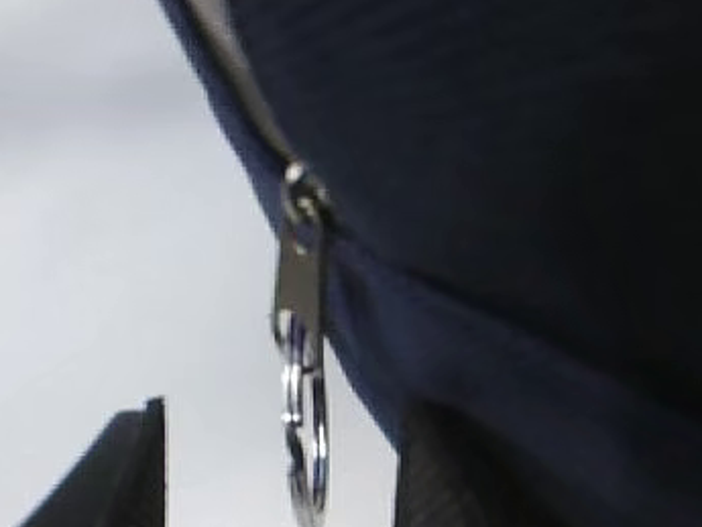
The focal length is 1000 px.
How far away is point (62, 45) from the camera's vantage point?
291 mm

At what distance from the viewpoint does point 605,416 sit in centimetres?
9.2

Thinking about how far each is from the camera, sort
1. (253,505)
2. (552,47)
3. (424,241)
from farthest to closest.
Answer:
(253,505), (424,241), (552,47)

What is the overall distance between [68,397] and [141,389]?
1.7 cm

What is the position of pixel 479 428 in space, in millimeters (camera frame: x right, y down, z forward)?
(14, 18, 110)

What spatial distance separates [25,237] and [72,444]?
0.06 m

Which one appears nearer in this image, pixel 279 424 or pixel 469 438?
pixel 469 438

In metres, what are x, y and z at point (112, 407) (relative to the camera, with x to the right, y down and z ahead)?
(-0.050, 0.031, 0.208)

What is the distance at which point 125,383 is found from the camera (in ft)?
0.69

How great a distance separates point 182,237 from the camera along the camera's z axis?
234 millimetres

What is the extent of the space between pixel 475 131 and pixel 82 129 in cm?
22.1

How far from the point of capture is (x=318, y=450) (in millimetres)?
132

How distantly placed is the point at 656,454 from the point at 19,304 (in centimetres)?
17.4

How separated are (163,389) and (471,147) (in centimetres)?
15.6

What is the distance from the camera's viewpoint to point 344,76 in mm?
63

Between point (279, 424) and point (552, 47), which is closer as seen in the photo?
point (552, 47)

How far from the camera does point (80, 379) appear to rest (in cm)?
21.4

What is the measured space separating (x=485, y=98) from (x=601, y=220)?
1.2 centimetres

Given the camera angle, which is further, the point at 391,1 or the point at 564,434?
the point at 564,434

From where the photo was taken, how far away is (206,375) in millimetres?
209

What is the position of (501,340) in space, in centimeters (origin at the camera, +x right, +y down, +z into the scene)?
(1.4, 0.7, 9.5)

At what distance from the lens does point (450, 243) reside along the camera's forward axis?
7.9 cm

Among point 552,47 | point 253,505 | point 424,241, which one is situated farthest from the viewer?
point 253,505
